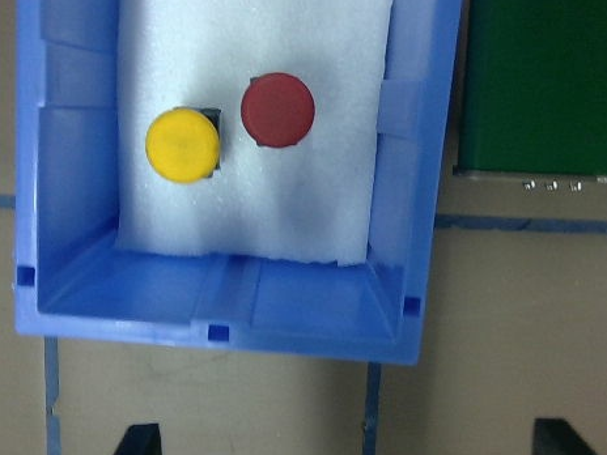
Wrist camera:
(1) Please tell me the depth of the spot at (90, 66) as seen from the camera. Answer in cm. Just the number.
Solution: 33.7
(2) Depth to the spot at (237, 90), please. Answer in cm. Just the number.
Solution: 38.4
(3) Q: distance between the spot at (41, 203) and the spot at (147, 245) in cm? Just the number.
Solution: 11.4
(4) depth of the spot at (68, 383)
Answer in cm. Just the number.
Solution: 45.2
(5) how much further is the spot at (147, 245) than the spot at (41, 203) from the cam
Answer in cm. Just the number.
Solution: 10.9
